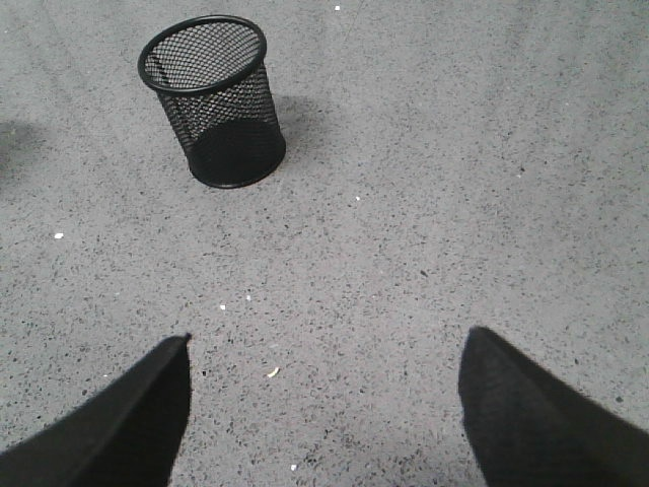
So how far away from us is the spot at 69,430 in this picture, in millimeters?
76 mm
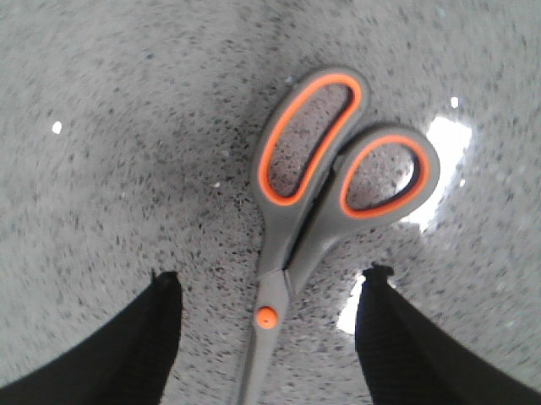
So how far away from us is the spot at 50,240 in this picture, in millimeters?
218 mm
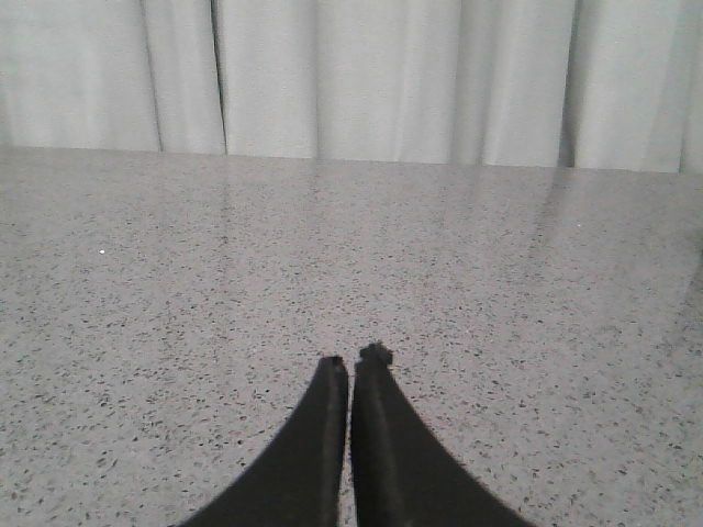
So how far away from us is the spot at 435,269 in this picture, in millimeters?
380 mm
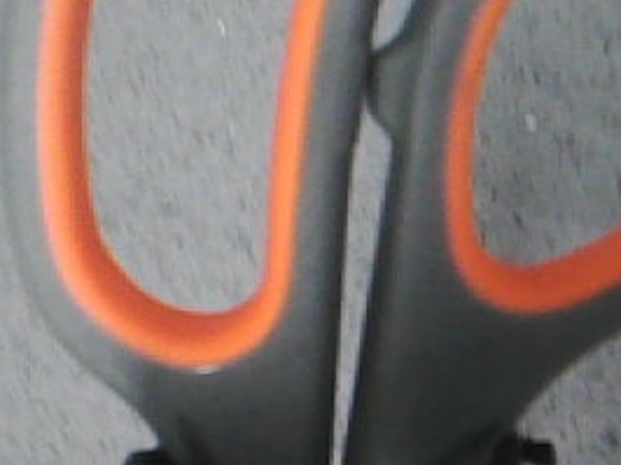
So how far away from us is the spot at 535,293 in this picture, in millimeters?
111 mm
